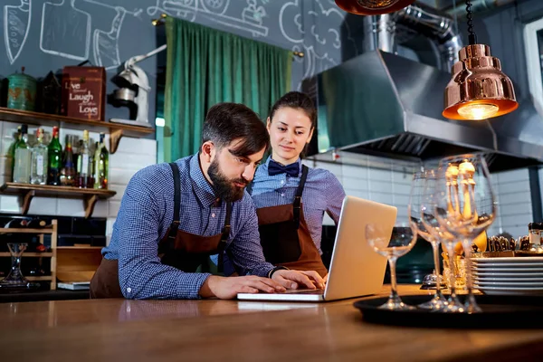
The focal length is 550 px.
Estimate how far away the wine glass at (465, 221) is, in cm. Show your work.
Edge pixels: (455, 156), (480, 311)
Real size ≈ 26.5 cm
Size in the image = √((480 - 455)² + (311 - 156)²) = 157 px
Distance = focal length × real size / size in the image = 550 × 26.5 / 157 = 92.8 cm
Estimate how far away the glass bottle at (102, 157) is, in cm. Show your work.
Edge pixels: (101, 133), (100, 188)
Real size ≈ 32.1 cm
Size in the image = √((101 - 100)² + (188 - 133)²) = 55 px
Distance = focal length × real size / size in the image = 550 × 32.1 / 55 = 321.0 cm
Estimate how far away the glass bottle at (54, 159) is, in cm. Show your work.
Edge pixels: (55, 126), (54, 185)
Real size ≈ 32.3 cm
Size in the image = √((55 - 54)² + (185 - 126)²) = 59 px
Distance = focal length × real size / size in the image = 550 × 32.3 / 59 = 301.1 cm
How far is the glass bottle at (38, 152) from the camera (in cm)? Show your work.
Edge pixels: (40, 127), (38, 184)
Real size ≈ 30.7 cm
Size in the image = √((40 - 38)² + (184 - 127)²) = 57 px
Distance = focal length × real size / size in the image = 550 × 30.7 / 57 = 296.2 cm
